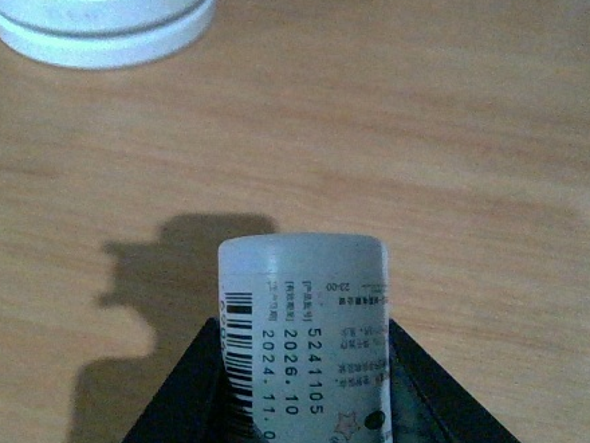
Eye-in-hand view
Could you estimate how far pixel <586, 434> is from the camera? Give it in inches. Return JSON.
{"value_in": 6.6}
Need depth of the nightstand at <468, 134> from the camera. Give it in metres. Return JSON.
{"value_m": 0.249}
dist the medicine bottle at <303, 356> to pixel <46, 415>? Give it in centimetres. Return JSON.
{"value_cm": 10.6}
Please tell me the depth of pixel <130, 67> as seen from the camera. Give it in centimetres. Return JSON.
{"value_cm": 25.7}
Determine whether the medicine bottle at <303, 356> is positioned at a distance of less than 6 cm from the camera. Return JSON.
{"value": false}
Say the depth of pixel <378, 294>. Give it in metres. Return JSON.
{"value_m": 0.089}
